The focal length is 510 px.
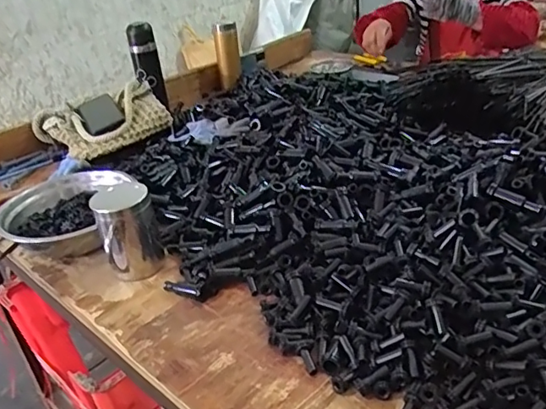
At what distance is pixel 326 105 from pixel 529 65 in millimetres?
418

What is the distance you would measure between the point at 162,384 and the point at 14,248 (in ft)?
1.38

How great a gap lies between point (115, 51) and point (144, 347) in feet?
7.67

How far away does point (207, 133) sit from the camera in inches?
40.51

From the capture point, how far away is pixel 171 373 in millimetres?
571

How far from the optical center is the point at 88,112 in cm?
110.4

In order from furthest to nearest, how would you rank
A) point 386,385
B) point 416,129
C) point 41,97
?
point 41,97, point 416,129, point 386,385

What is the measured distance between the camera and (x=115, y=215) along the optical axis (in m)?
0.68

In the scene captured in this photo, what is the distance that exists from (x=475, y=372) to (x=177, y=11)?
2644mm

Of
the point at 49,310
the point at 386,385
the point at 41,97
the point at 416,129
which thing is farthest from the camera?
the point at 41,97

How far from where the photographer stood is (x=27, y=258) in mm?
809

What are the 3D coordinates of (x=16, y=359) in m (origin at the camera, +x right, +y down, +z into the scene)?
(-0.753, 0.455, 1.511)

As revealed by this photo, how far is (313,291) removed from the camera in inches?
24.16

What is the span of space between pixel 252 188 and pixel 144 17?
218.6 cm

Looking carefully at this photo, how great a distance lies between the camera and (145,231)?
29.23 inches

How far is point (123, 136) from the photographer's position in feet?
3.42

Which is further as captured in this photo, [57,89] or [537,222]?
[57,89]

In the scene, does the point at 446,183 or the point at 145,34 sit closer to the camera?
the point at 446,183

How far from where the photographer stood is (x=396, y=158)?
2.603 ft

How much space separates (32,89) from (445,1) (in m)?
1.94

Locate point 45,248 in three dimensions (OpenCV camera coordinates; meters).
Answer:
(-0.350, 0.067, 0.791)

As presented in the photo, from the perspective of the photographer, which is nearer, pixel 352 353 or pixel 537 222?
pixel 352 353

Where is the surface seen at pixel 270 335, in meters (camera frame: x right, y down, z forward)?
(-0.003, 0.150, 0.593)
